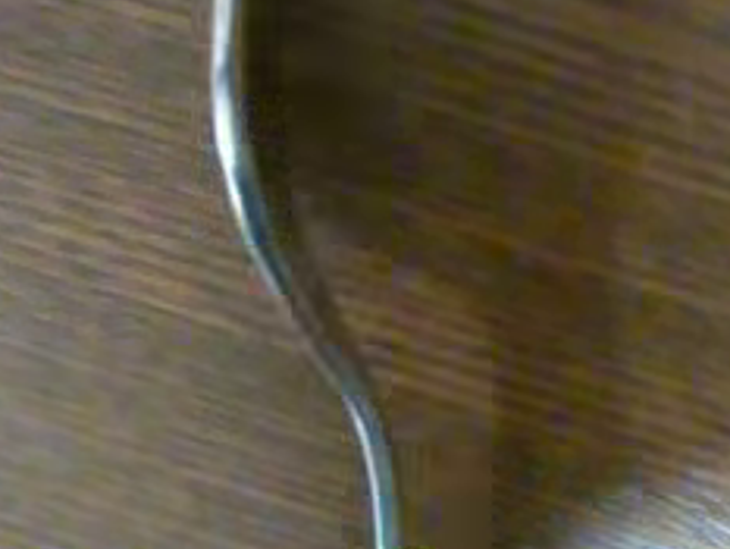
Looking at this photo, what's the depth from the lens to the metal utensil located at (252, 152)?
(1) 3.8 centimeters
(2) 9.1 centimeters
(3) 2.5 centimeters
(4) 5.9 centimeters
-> (2) 9.1 centimeters
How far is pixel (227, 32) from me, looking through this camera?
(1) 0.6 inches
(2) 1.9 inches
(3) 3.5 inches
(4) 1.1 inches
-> (3) 3.5 inches
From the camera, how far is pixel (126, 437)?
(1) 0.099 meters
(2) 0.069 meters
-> (1) 0.099 meters
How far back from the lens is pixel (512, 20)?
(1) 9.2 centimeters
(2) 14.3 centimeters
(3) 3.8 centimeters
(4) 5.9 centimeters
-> (1) 9.2 centimeters
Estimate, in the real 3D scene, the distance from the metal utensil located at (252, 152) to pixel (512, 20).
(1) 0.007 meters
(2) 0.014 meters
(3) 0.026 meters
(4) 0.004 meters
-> (3) 0.026 meters
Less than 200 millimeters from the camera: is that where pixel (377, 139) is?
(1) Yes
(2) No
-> (1) Yes
